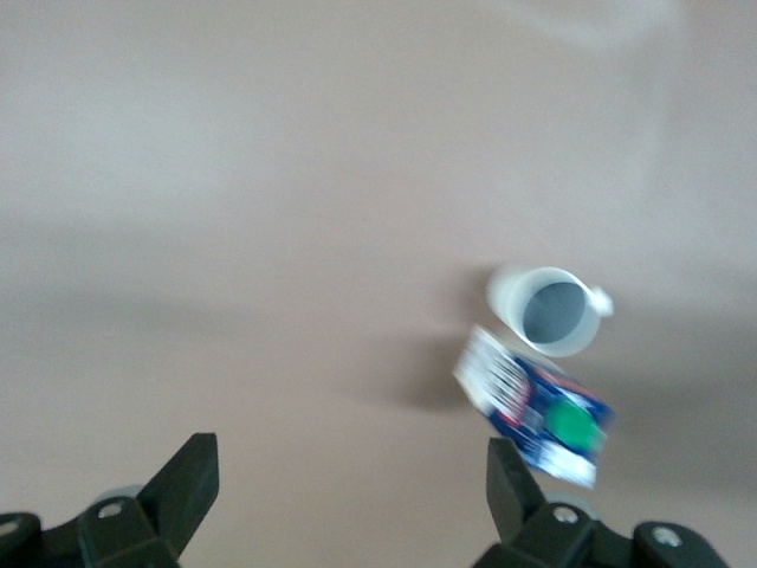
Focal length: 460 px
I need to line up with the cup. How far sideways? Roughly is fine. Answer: 21 cm to the right
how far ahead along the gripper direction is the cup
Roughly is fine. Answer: 39 cm
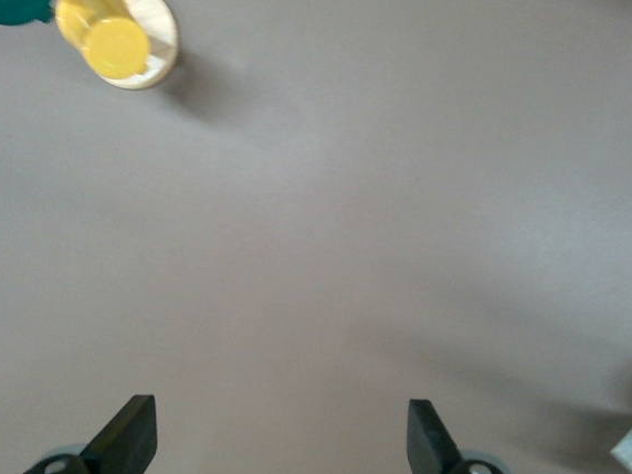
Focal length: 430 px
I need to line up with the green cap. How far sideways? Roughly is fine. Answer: 22 cm to the left
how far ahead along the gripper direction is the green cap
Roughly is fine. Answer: 18 cm
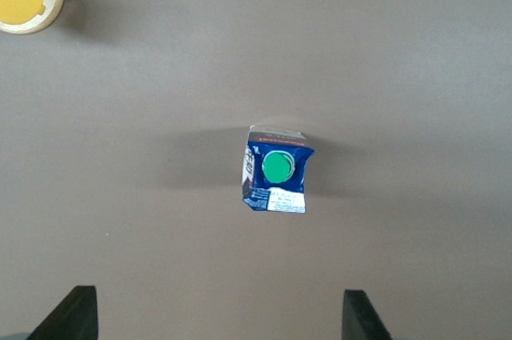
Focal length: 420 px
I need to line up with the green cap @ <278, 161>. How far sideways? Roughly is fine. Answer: 4 cm to the right
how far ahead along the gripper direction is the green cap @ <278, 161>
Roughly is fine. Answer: 26 cm
